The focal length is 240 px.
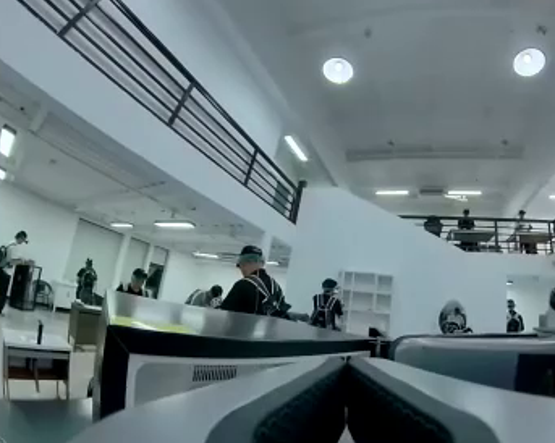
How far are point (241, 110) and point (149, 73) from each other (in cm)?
159.4

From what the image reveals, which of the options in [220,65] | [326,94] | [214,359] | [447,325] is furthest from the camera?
[326,94]

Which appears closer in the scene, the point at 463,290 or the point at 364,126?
the point at 463,290

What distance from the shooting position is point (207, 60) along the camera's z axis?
318.0 centimetres

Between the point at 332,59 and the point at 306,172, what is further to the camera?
the point at 306,172

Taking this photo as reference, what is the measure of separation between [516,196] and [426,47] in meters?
4.665

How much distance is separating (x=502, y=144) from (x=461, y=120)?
119.4 cm

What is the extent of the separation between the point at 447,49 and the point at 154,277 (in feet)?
24.576

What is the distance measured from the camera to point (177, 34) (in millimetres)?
2714

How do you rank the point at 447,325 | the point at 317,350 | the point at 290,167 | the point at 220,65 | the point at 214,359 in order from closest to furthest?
the point at 214,359, the point at 317,350, the point at 447,325, the point at 220,65, the point at 290,167

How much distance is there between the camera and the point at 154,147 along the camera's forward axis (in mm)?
2604

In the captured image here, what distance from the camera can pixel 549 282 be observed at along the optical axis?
284.5cm

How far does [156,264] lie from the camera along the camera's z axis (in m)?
5.964

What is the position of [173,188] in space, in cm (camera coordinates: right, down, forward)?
(-136.8, -43.5, 324.6)

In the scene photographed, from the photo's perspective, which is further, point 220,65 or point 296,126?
point 296,126

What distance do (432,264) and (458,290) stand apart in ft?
2.019

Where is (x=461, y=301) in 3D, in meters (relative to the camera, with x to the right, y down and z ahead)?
(2.825, 1.272, 2.959)

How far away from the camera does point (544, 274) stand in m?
2.889

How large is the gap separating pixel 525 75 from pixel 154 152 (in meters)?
5.199

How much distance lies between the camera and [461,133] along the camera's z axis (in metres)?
3.927

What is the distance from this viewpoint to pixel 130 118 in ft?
7.689

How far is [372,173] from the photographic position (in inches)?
233.85

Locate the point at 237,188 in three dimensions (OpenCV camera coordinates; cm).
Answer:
(-60.6, -49.1, 371.1)
